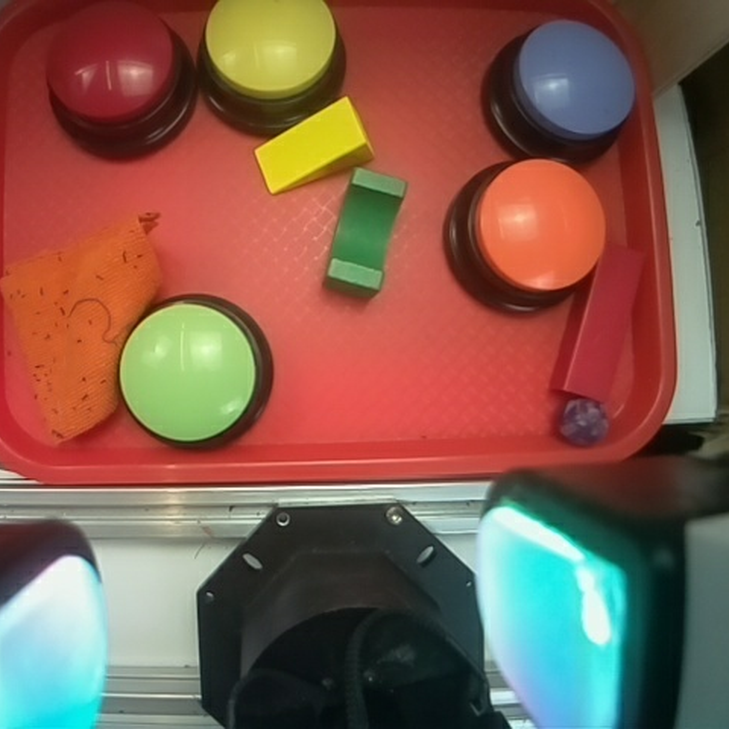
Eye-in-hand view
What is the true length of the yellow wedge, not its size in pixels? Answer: 61 mm
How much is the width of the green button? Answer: 78 mm
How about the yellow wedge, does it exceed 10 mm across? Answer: Yes
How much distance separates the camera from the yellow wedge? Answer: 276 mm
